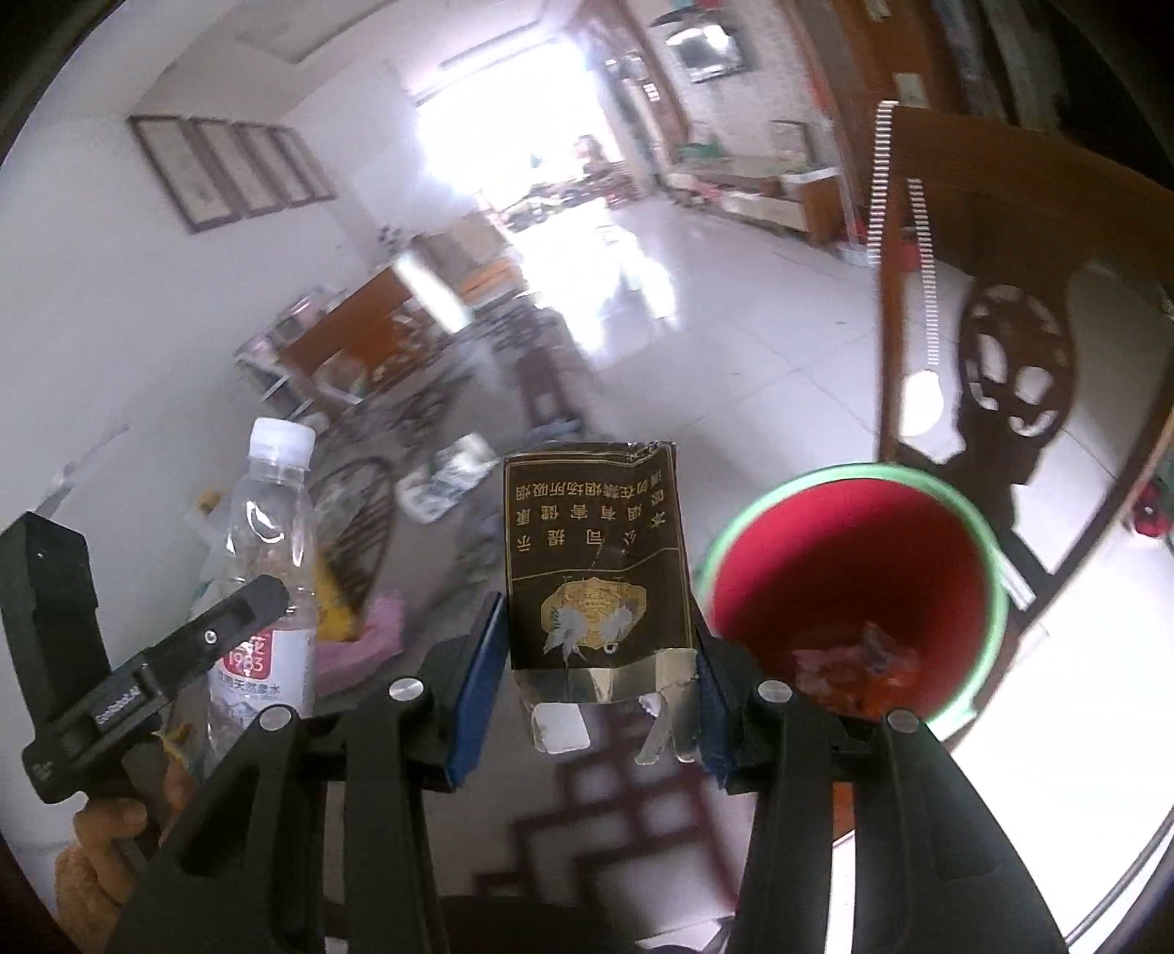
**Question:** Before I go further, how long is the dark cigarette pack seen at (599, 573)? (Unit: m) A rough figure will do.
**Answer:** 0.07

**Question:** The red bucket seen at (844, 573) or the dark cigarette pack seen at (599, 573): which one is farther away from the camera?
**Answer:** red bucket

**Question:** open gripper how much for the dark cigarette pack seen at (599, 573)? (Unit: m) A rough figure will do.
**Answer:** 0.04

